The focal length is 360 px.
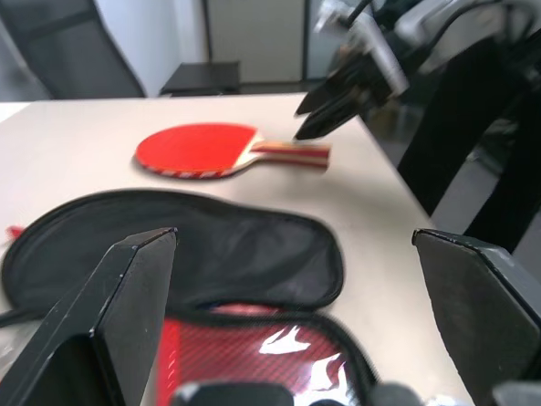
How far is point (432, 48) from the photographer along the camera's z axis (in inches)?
12.63

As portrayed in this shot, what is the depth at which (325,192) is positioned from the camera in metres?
0.41

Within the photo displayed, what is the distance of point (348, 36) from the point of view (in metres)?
0.34

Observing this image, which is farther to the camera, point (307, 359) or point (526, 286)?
point (307, 359)

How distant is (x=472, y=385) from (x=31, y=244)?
0.37 metres

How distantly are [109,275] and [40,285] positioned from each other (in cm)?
28.1

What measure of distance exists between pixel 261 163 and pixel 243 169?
2.6cm

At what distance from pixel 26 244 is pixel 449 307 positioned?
1.223 ft

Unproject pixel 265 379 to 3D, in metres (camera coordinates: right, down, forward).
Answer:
(-0.003, 0.107, 0.217)

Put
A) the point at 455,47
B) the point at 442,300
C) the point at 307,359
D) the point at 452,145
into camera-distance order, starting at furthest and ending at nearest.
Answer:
the point at 452,145
the point at 455,47
the point at 307,359
the point at 442,300

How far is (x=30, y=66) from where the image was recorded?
870mm

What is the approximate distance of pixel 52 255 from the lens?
0.32m

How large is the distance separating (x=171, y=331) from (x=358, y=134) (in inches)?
15.87

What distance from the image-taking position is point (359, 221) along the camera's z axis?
36.4 cm

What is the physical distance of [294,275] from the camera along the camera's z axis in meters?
0.29

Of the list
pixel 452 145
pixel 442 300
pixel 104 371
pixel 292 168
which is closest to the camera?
pixel 104 371

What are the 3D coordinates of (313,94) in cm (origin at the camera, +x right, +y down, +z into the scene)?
(4.9, -12.3, 40.9)

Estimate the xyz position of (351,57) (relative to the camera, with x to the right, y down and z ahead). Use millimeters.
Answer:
(76, -136, 339)

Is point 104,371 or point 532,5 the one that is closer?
point 104,371

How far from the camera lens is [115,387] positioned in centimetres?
6.3

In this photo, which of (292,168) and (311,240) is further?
(292,168)

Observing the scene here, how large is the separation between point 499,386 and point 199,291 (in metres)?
0.24

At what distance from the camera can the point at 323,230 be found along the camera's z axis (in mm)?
345
